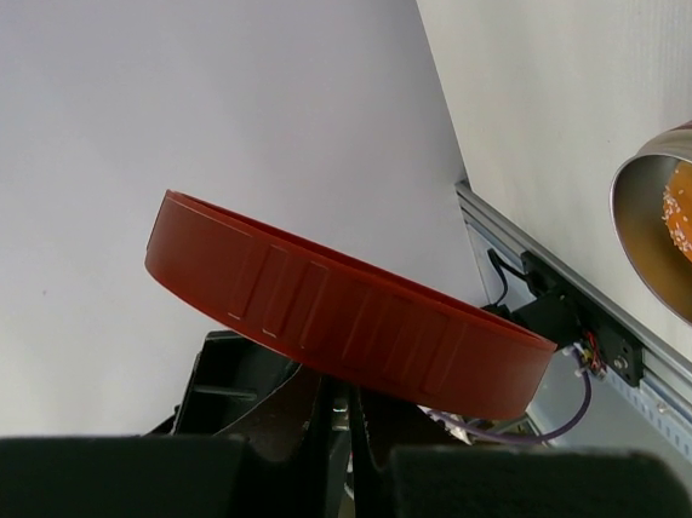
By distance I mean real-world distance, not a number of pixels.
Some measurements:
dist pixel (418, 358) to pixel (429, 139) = 67.6 cm.
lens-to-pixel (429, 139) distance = 72.2 cm.
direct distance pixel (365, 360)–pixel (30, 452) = 5.9 cm.
